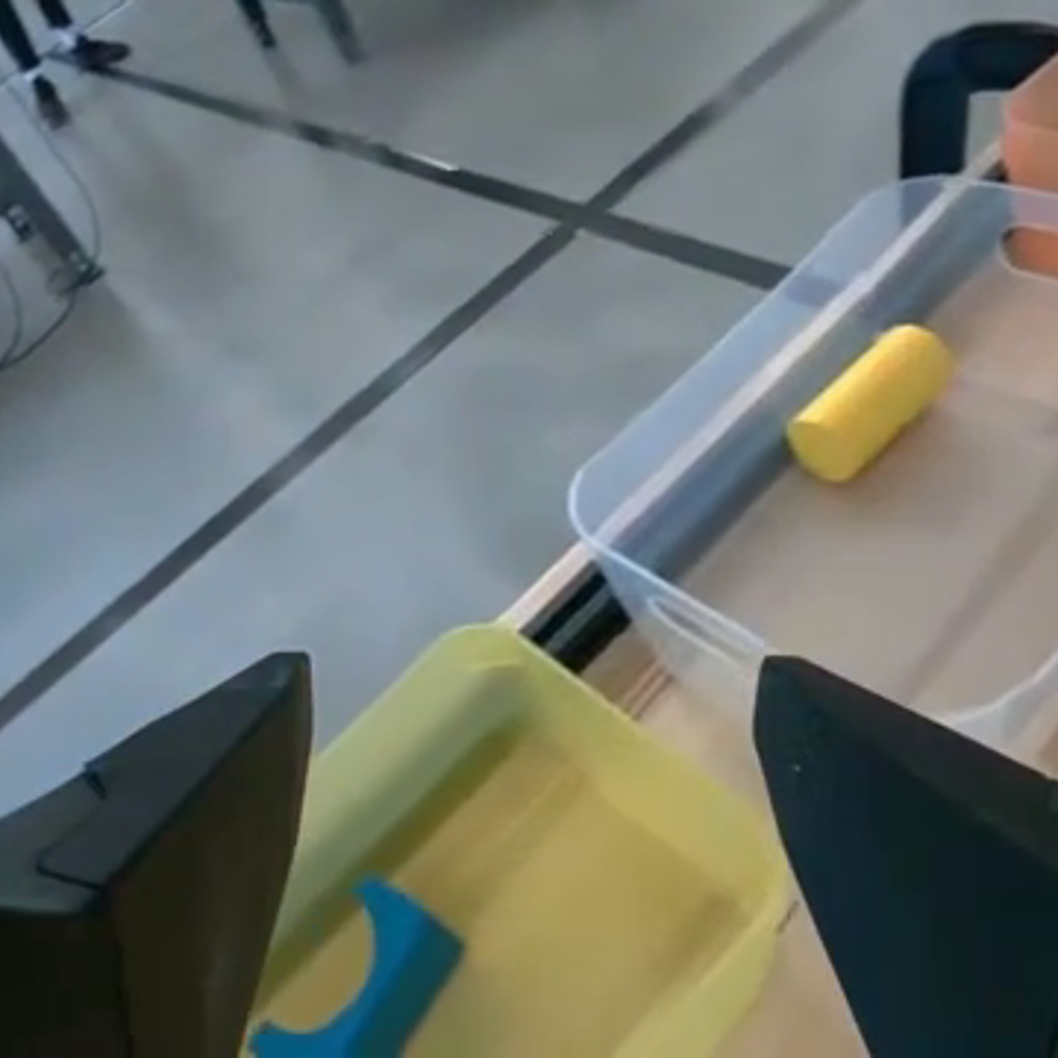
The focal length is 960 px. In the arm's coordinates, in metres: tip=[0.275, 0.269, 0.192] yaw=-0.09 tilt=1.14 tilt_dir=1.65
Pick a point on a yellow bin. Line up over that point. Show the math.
Yellow bin: at (501, 794)
Going straight down, the gripper lands: below the image
Gap right in the image ≈ -0.071 m
Gap up in the image ≈ 0.103 m
Image right, in the arm's axes = (cos(yaw), sin(yaw)) = (cos(-0.09), sin(-0.09)) = (0.996, -0.090)
Image up, in the arm's axes = (-sin(yaw), cos(yaw)) = (0.090, 0.996)
Move = gap right × image right + gap up × image up = -0.071 × (0.996, -0.090) + 0.103 × (0.090, 0.996) = (-0.061, 0.109) m
Target = tip + move = (0.275, 0.269) + (-0.061, 0.109) = (0.214, 0.378) m
Distance to move = √((-0.061)² + 0.109²) = 0.125 m
Lined up already (within 0.02 m)? 0.125 ≥ 0.02, so no
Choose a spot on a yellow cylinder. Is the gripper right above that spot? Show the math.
Yellow cylinder: at (886, 386)
Going straight down, the gripper lands: below the image
Gap right in the image ≈ 0.094 m
Gap up in the image ≈ 0.224 m
Image right, in the arm's axes = (cos(yaw), sin(yaw)) = (cos(-0.09), sin(-0.09)) = (0.996, -0.090)
Image up, in the arm's axes = (-sin(yaw), cos(yaw)) = (0.090, 0.996)
Move = gap right × image right + gap up × image up = 0.094 × (0.996, -0.090) + 0.224 × (0.090, 0.996) = (0.114, 0.215) m
Target = tip + move = (0.275, 0.269) + (0.114, 0.215) = (0.389, 0.484) m
Distance to move = √(0.114² + 0.215²) = 0.243 m
Lined up (within 0.02 m)? 0.243 ≥ 0.02, so no
